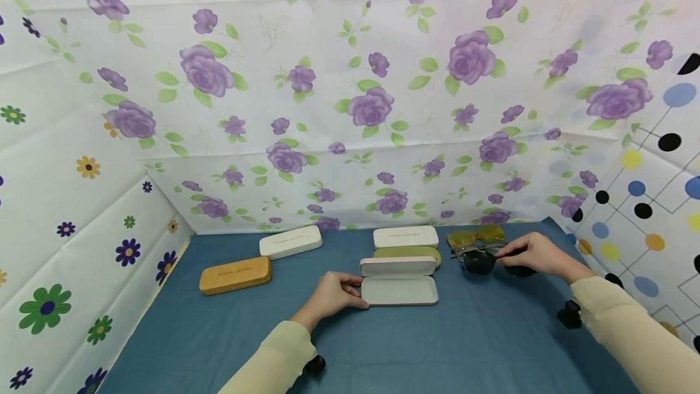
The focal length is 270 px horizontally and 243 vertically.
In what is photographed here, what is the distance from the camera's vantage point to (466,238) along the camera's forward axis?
0.681 metres

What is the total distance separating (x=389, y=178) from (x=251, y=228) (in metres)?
0.422

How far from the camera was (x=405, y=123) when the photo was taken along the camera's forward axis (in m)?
0.533

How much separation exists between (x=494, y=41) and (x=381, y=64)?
18.5cm

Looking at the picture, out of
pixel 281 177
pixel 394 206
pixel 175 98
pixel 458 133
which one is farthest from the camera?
pixel 394 206

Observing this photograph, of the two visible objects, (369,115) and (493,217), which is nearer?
(369,115)

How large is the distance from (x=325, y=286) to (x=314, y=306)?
0.050 meters

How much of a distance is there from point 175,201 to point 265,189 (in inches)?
9.30

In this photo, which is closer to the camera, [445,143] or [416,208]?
[445,143]

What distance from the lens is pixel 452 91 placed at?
1.615ft

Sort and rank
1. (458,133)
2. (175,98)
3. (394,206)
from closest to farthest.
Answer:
(175,98) → (458,133) → (394,206)

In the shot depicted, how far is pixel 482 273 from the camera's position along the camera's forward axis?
22.04 inches

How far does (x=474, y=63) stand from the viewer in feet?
1.508

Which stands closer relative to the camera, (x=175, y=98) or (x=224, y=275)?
(x=175, y=98)

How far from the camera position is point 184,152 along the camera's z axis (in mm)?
557

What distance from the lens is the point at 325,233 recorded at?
74.9 cm

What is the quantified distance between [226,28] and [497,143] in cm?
54.9

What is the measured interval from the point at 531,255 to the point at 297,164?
1.667ft

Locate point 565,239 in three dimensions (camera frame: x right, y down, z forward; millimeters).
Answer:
(539, 116, 678)

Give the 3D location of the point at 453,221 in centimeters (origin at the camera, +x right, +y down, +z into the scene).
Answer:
(28.0, 7.2, 73.8)

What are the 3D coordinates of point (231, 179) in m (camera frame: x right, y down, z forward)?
(-0.274, -0.047, 0.608)

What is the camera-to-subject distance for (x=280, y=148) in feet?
1.850

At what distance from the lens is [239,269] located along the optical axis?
0.644 metres
